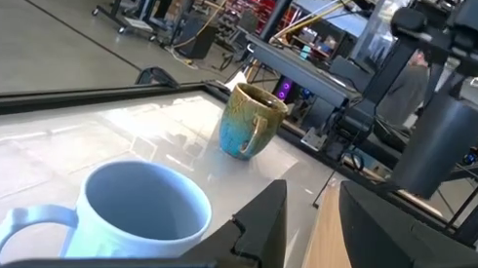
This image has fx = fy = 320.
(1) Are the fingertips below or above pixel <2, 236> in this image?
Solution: Above.
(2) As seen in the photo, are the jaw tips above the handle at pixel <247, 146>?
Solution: No.
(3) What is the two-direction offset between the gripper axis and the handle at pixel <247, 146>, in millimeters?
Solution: Left by 66 mm, down by 108 mm.
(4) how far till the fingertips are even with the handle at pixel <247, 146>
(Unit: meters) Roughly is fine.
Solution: 0.32 m.
